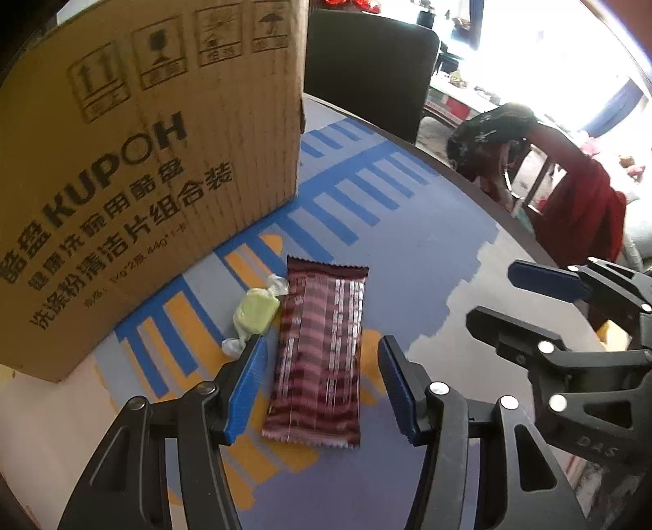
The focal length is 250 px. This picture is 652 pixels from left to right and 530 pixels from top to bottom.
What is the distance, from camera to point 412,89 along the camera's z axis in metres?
0.42

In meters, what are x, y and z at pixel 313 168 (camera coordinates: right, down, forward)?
(-0.008, -0.089, 0.190)

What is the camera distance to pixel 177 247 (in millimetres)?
119

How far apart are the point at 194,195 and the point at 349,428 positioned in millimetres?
132

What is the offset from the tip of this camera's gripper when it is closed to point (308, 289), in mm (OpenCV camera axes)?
(-7, -28, 2)

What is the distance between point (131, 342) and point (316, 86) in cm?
69.1

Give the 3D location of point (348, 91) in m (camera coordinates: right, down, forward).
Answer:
(0.063, -0.464, 0.498)

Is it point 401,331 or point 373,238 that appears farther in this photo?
point 373,238

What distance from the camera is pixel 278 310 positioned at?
13.4cm

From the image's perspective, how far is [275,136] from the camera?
0.11 meters

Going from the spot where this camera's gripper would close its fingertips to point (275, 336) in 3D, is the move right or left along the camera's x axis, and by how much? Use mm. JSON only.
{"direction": "left", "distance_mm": 25}

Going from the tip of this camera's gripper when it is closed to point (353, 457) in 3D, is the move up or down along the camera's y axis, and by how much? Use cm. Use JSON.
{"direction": "down", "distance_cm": 5.6}

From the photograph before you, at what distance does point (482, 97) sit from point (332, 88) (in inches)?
75.10

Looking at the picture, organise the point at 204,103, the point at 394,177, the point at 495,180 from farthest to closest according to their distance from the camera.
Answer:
the point at 495,180 → the point at 394,177 → the point at 204,103

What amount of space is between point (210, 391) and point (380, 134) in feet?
0.85

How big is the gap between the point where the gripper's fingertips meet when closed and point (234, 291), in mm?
58

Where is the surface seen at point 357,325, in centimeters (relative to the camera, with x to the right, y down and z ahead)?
(1.8, 2.5, 12.7)

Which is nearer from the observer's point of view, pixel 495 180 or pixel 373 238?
pixel 373 238

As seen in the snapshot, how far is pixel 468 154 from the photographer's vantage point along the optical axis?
0.38 metres

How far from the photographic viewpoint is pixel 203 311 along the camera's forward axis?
13.1 centimetres

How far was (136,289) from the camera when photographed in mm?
113

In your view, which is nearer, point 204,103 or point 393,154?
point 204,103

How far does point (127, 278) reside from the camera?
102 millimetres

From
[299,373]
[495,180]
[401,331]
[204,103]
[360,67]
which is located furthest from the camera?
[360,67]

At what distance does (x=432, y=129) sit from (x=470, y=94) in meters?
0.50

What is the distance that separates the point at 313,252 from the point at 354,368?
0.07m

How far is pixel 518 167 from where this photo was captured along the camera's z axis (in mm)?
336
